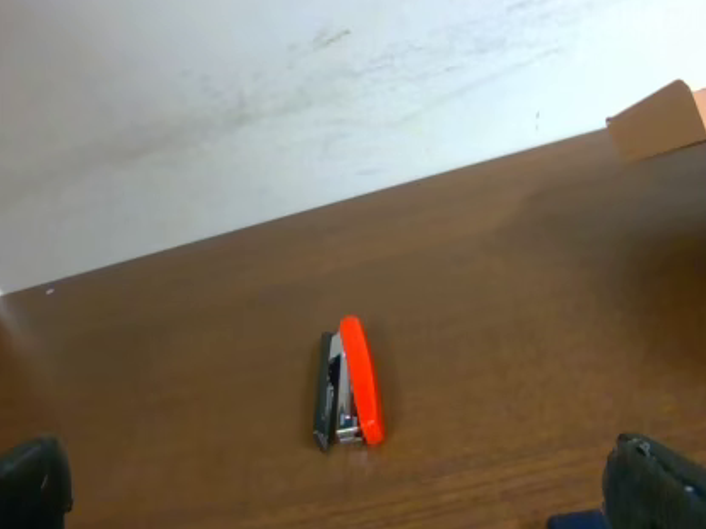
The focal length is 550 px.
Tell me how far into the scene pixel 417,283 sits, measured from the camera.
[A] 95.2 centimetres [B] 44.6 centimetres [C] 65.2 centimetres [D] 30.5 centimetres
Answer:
B
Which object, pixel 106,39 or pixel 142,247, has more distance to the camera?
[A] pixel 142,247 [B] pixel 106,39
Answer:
A
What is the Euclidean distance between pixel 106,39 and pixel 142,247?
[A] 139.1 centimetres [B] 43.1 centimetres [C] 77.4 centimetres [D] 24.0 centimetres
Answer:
D
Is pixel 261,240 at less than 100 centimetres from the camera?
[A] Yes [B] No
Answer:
A
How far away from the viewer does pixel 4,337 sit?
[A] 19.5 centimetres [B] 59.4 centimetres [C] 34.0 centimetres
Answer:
B
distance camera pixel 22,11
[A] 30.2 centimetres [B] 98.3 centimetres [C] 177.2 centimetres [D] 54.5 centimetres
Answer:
D
